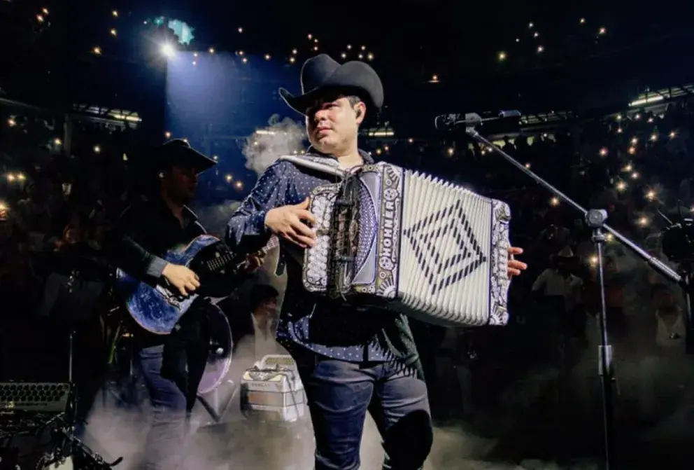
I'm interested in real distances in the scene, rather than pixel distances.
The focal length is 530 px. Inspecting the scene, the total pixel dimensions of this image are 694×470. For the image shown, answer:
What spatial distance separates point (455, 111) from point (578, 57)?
12.0ft

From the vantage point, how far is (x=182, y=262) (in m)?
3.71

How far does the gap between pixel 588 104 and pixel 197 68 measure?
1122 centimetres

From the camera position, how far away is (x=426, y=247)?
186cm

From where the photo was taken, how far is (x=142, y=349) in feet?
11.4

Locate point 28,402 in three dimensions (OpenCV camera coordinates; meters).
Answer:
(-2.02, 1.06, 3.37)

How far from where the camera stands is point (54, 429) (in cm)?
324

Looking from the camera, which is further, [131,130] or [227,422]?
[131,130]

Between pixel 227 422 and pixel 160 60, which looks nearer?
pixel 227 422

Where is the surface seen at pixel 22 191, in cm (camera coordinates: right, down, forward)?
(-559, -75, 915)

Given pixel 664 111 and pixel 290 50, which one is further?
pixel 290 50

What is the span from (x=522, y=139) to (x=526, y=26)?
5.75m

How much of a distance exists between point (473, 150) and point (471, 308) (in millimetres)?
10750

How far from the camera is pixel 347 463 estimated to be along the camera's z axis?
185cm

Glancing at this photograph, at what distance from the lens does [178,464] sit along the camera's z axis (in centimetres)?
339

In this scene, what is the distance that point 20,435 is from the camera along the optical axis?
3.15 meters

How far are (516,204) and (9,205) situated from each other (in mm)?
8576

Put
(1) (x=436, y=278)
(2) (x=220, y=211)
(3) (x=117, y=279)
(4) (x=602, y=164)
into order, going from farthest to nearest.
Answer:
(2) (x=220, y=211)
(4) (x=602, y=164)
(3) (x=117, y=279)
(1) (x=436, y=278)

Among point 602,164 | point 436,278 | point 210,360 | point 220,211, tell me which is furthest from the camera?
point 220,211

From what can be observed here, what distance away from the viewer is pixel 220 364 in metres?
5.05

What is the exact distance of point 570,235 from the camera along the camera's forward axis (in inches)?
310

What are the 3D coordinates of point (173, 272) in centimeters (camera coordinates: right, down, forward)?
(-111, 24, 338)

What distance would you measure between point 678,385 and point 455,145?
8069 mm
